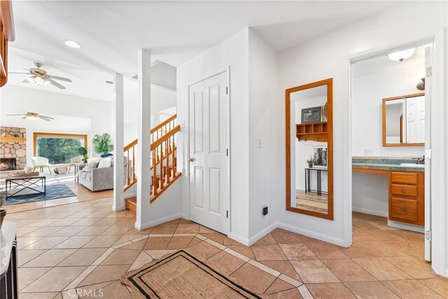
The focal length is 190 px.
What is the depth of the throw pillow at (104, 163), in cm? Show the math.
Edge pixels: (98, 162), (111, 162)
Real size: about 34.2 cm
Size in the image = 111 - 98 = 13 px
Depth = focal length * real size / size in the image = 190 * 34.2 / 13 = 499.8 cm
